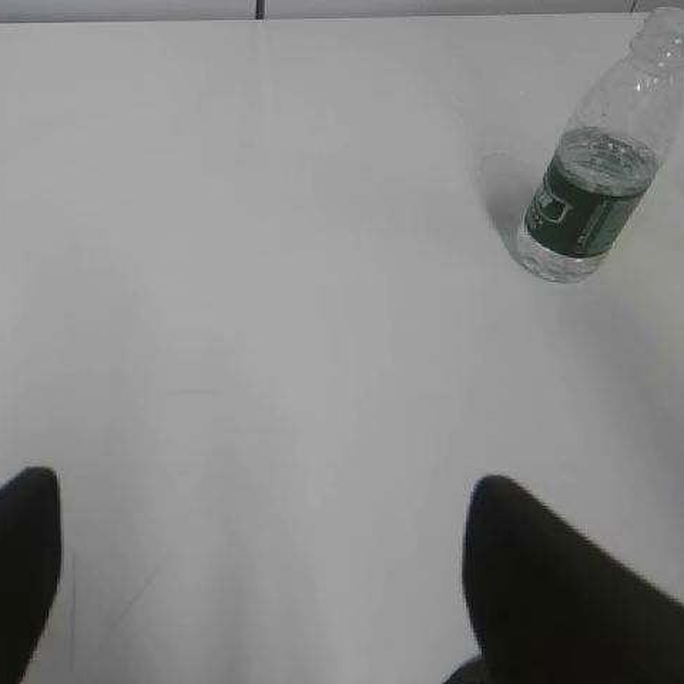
For a straight-on approach to the bottle near [596, 171], shift the end effector 188 mm right and 7 mm up.
The camera depth at the bottle near [596, 171] is 401 mm.
